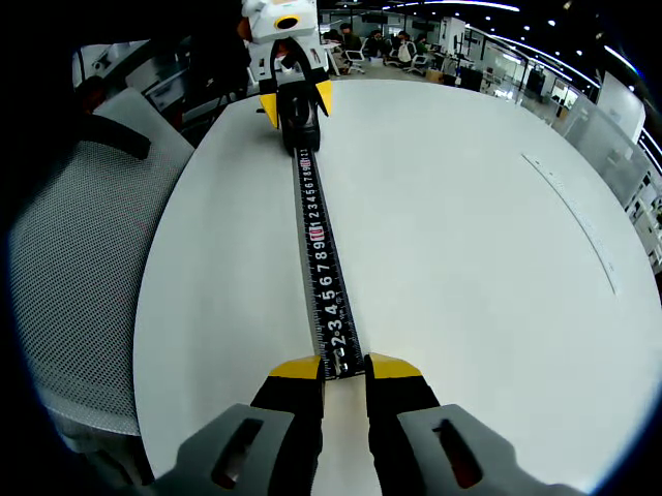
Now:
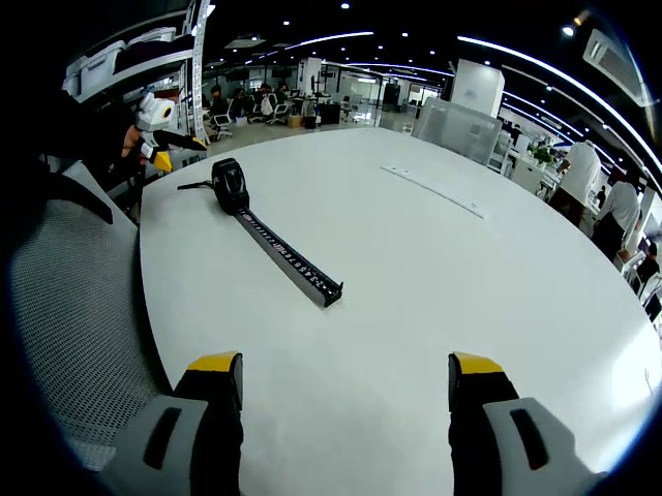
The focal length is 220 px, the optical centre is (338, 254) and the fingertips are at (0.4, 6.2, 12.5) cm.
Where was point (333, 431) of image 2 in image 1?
out of view
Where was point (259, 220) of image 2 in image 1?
[317, 173]
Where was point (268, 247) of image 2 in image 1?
[300, 220]
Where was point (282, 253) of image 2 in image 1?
[312, 240]
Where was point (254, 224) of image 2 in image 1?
[308, 178]
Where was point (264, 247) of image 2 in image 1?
[297, 216]
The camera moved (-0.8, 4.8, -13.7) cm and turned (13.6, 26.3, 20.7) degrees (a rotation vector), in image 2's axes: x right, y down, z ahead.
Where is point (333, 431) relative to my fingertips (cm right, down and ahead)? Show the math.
Match in image 1: out of view, so can't triangulate
Estimated depth: about 13.7 cm
Right of the camera: about -0.4 cm
Down from the camera: about 14.6 cm
Offset = (right, down, depth) - fingertips = (-0.4, 14.6, 13.7) - (0.4, 6.2, 12.5) = (-0.8, 8.4, 1.2) cm
If I closed now, would that point be between the fingertips? no
